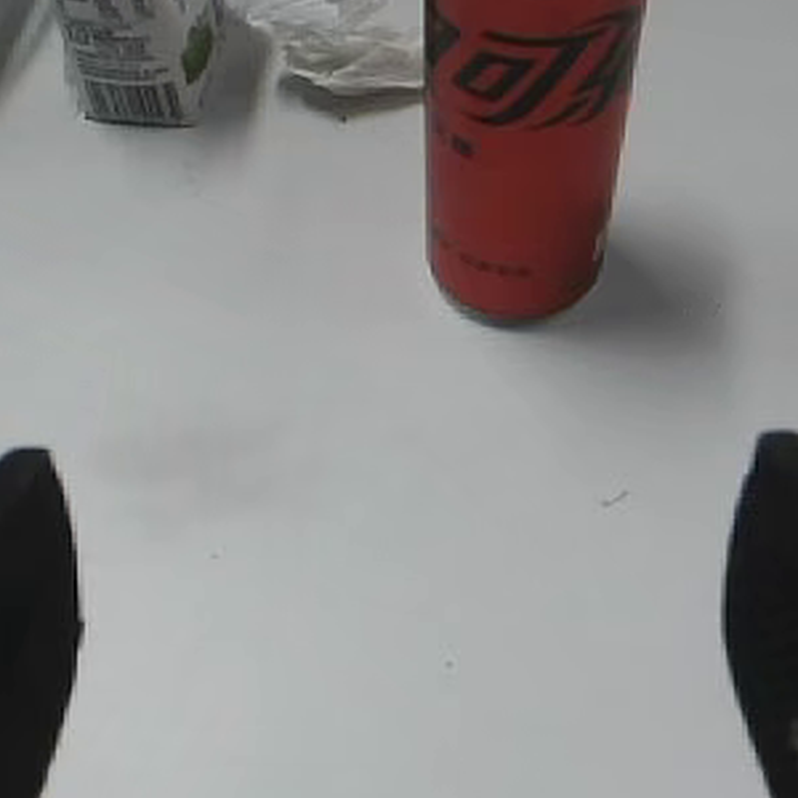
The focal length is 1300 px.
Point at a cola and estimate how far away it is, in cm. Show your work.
Location: (530, 73)
Edges: (424, 67), (634, 67)
Size in the image = 634 - 424 = 210 px
True size ≈ 5.4 cm
Depth = focal length * true size / size in the image = 1300 * 5.4 / 210 = 33.4 cm
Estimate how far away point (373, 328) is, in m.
0.40
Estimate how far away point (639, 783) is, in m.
0.32
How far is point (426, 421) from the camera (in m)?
0.38
